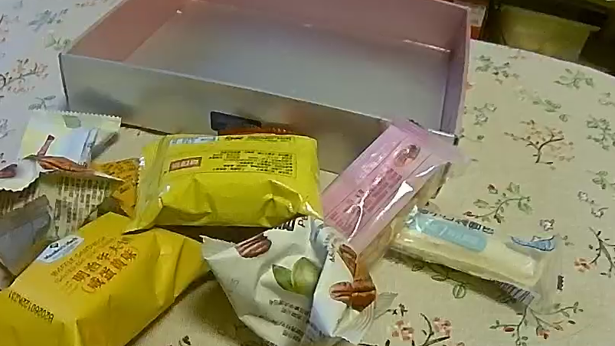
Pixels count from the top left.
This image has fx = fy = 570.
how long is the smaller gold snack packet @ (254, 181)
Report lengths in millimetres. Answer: I'd put the smaller gold snack packet @ (254, 181) at 82 millimetres.
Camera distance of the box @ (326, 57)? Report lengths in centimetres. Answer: 42.9 centimetres.
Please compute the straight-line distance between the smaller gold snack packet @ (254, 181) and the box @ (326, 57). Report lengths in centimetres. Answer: Close to 23.0 centimetres.
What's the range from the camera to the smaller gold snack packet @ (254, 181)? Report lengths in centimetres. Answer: Approximately 23.7 centimetres.
